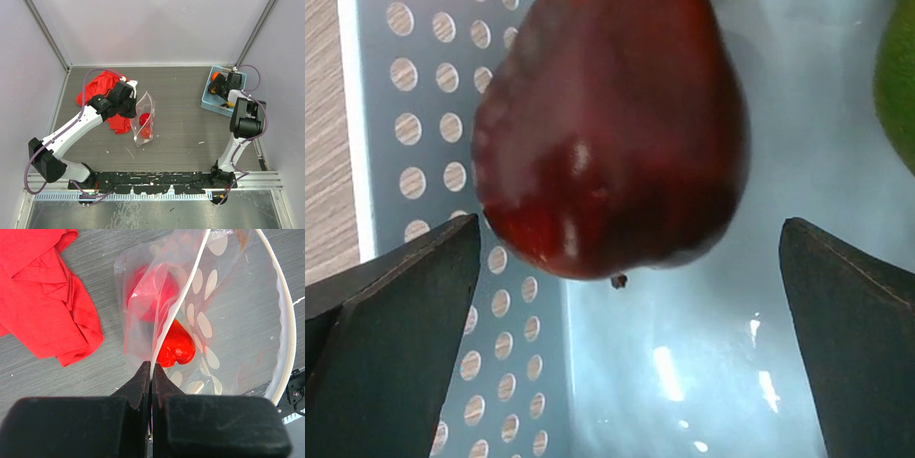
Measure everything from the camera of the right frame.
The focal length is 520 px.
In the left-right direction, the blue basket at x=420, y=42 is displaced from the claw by six centimetres to the left.
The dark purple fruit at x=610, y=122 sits four centimetres from the gripper's fingertips.
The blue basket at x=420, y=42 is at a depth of fourteen centimetres.
